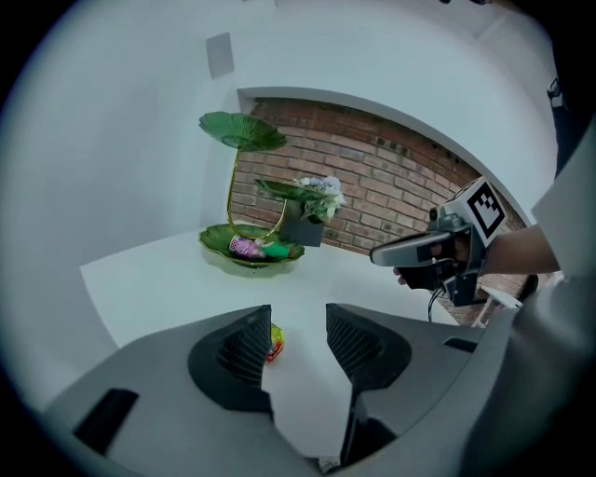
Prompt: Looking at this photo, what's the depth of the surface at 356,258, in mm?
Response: The depth is 512 millimetres.

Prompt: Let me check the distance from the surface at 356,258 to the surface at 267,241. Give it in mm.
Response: My estimate is 355 millimetres.

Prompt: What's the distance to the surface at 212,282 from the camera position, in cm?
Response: The camera is 21.4 centimetres from the surface at 212,282.

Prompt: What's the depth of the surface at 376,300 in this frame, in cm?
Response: The surface at 376,300 sits about 26.8 centimetres away.

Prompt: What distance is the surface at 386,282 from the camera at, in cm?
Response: Approximately 35.8 centimetres.

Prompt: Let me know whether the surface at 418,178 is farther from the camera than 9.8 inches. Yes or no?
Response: yes

